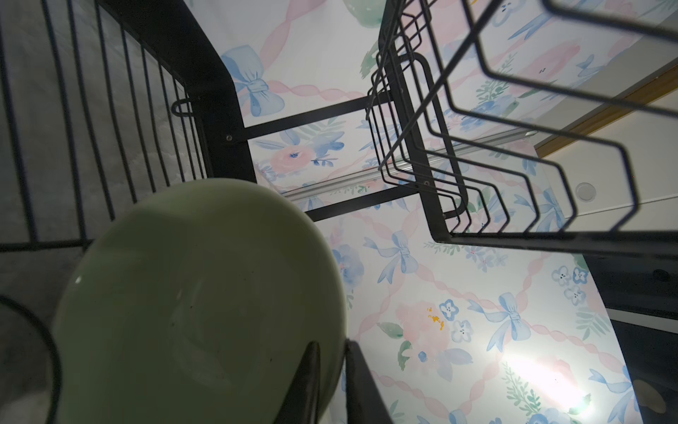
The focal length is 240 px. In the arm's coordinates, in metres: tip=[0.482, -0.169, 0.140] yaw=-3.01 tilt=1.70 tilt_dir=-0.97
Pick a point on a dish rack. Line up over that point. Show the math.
Dish rack: pixel (156, 27)
Where the gripper would land: (334, 349)
Error right in the picture ≈ -0.210 m
Error up in the picture ≈ 0.072 m
Picture right, in the arm's axes = (cos(yaw), sin(yaw)) = (cos(-3.01), sin(-3.01)) = (-0.991, -0.131)
Picture up, in the arm's axes = (-sin(yaw), cos(yaw)) = (0.131, -0.991)
Move = error right × picture right + error up × picture up = -0.210 × (-0.991, -0.131) + 0.072 × (0.131, -0.991) = (0.218, -0.044) m
Target = tip + move = (0.482, -0.169) + (0.218, -0.044) = (0.700, -0.213) m
Length of the move = √(0.218² + (-0.044)²) = 0.222 m
Lined up already (within 0.02 m)? 0.222 ≥ 0.02, so no
